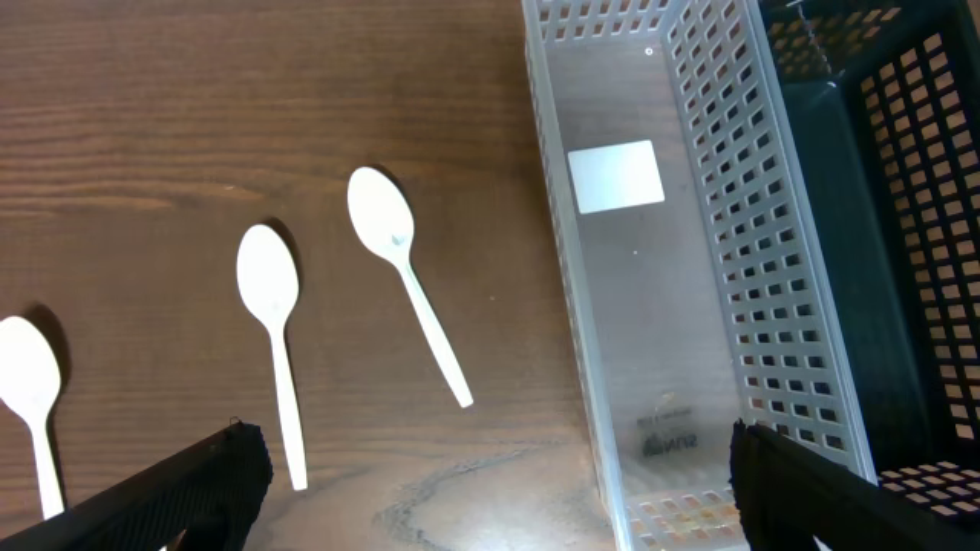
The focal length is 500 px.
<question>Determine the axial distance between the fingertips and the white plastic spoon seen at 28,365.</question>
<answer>Still 0.180 metres.</answer>
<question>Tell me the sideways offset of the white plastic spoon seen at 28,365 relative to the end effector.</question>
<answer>0.291 metres left, approximately.</answer>
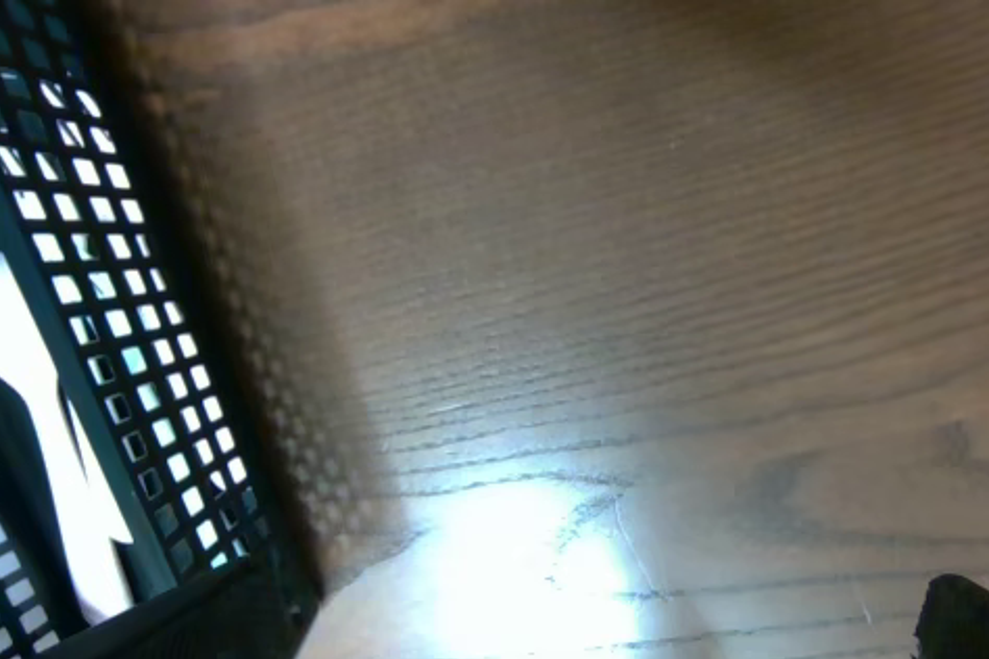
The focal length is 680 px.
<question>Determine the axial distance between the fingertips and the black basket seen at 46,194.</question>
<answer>Still 0.124 metres.</answer>
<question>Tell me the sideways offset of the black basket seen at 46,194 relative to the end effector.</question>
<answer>0.158 metres left, approximately.</answer>
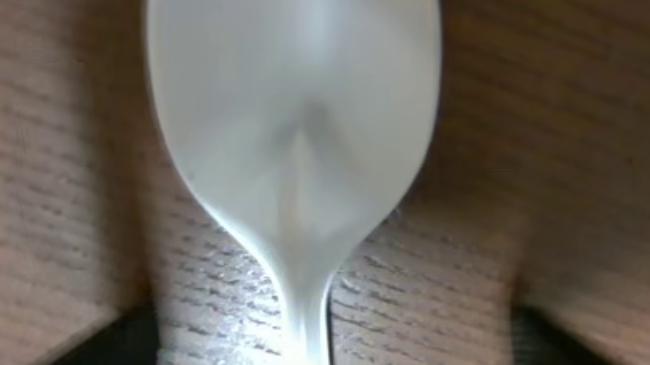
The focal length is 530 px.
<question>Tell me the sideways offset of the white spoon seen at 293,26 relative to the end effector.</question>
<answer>0.004 metres left, approximately.</answer>
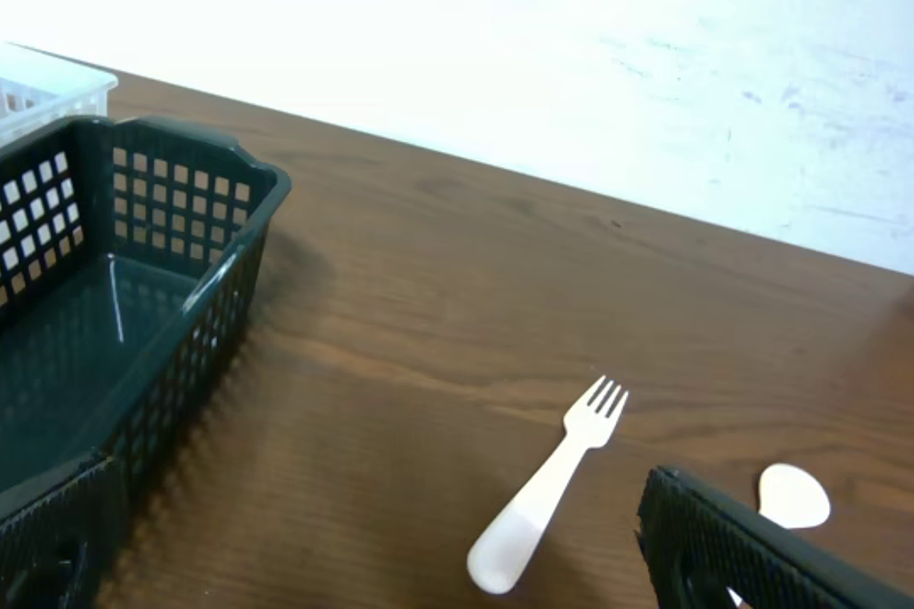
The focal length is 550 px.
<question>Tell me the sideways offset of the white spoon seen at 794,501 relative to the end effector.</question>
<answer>0.230 metres right, approximately.</answer>
